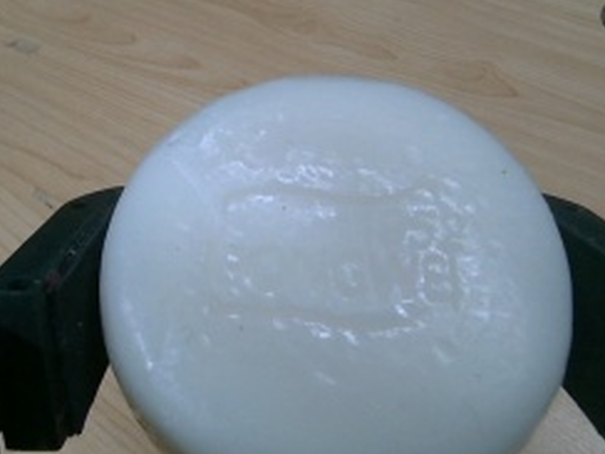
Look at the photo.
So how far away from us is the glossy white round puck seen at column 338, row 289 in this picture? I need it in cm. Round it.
7 centimeters.
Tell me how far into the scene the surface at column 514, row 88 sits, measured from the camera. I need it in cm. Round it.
29 centimeters.
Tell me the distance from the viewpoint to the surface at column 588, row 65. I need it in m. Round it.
0.29 meters.
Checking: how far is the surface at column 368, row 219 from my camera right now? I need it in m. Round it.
0.07 meters.
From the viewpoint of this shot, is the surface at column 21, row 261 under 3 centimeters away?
No.
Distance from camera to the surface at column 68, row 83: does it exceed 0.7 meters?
No.
